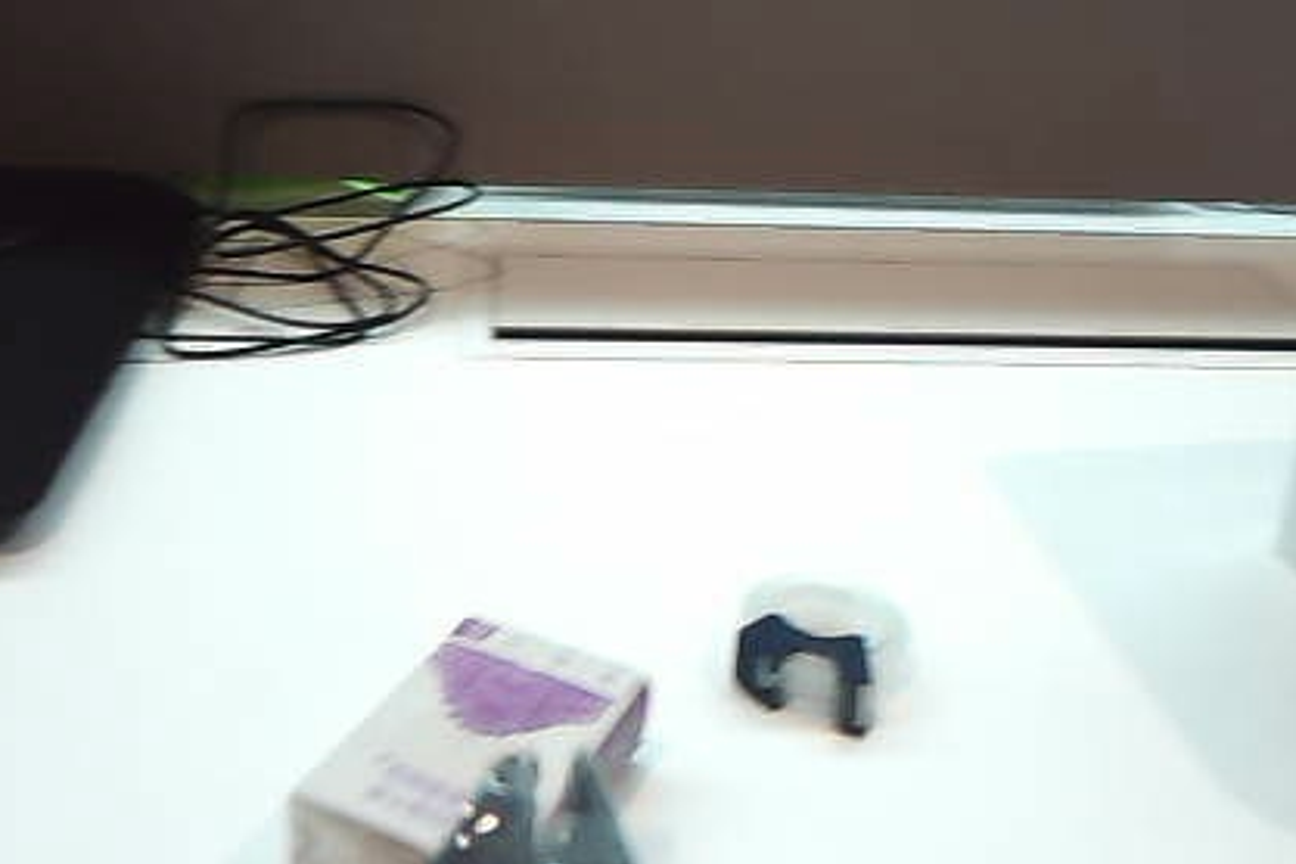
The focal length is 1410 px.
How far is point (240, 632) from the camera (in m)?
0.40
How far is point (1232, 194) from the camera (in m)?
0.72
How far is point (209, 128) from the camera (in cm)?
66.7
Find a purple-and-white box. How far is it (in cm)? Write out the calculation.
Pixel: (492, 694)
Edge pixels: (294, 852), (594, 658)
Size in the image = sqrt((594 - 294)^2 + (852 - 658)^2) = 357 px
Real size: about 8.0 cm
Depth = focal length * real size / size in the image = 1410 * 8.0 / 357 = 31.6 cm
